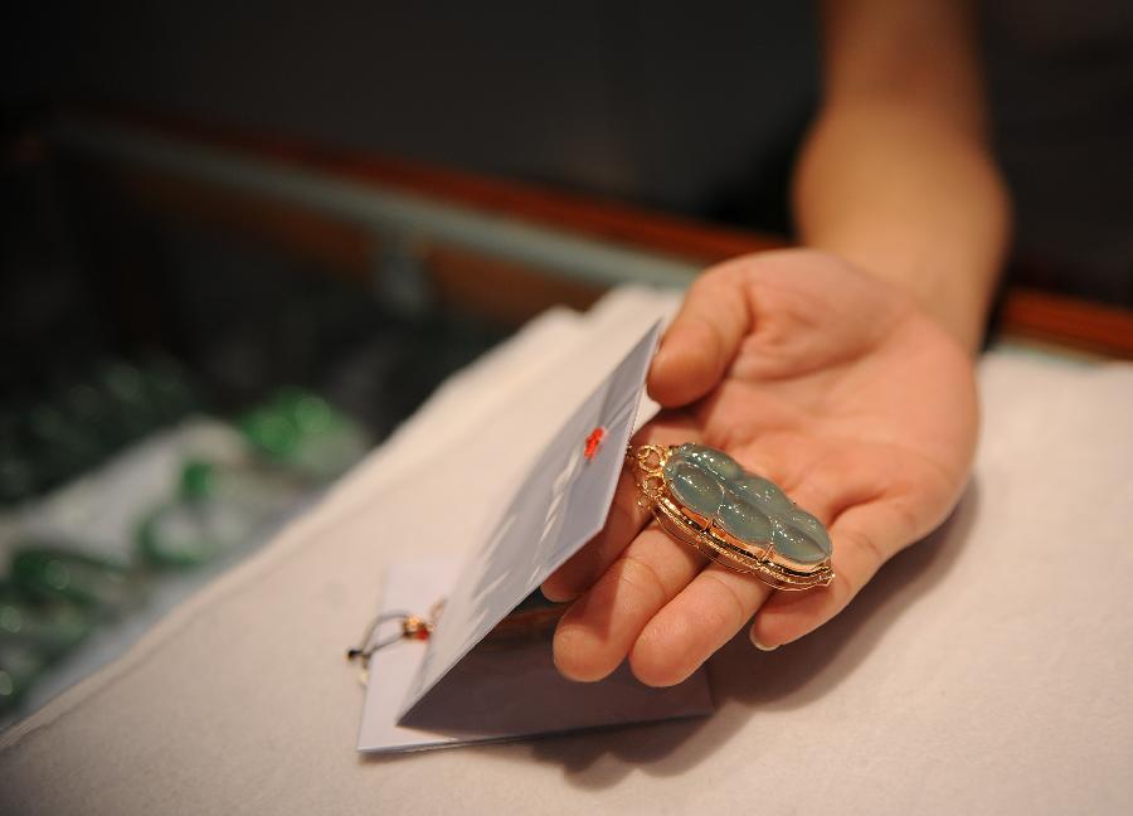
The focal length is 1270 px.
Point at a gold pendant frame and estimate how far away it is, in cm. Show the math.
Location: (714, 533)
Endpoints: (626, 457), (825, 586)
Size in pixels = sqrt((825 - 626)**2 + (586 - 457)**2) = 237 px
Real size ~ 5.3 cm
Distance = focal length * real size / size in pixels = 1270 * 5.3 / 237 = 28.4 cm
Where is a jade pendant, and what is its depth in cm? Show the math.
Location: (744, 504)
Endpoints: (667, 459), (828, 555)
Size in pixels = sqrt((828 - 667)**2 + (555 - 459)**2) = 187 px
Real size ~ 4.2 cm
Distance = focal length * real size / size in pixels = 1270 * 4.2 / 187 = 28.5 cm
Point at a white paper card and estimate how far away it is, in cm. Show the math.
Location: (499, 586)
Endpoints: (438, 744), (657, 325)
Size in pixels = sqrt((657 - 438)**2 + (744 - 325)**2) = 473 px
Real size ~ 10.9 cm
Distance = focal length * real size / size in pixels = 1270 * 10.9 / 473 = 29.3 cm
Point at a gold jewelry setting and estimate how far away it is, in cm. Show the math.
Location: (733, 515)
Endpoints: (627, 452), (831, 576)
Size in pixels = sqrt((831 - 627)**2 + (576 - 452)**2) = 239 px
Real size ~ 5.4 cm
Distance = focal length * real size / size in pixels = 1270 * 5.4 / 239 = 28.7 cm
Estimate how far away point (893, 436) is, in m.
0.336
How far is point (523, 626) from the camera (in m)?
0.309
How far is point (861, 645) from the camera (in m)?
0.304
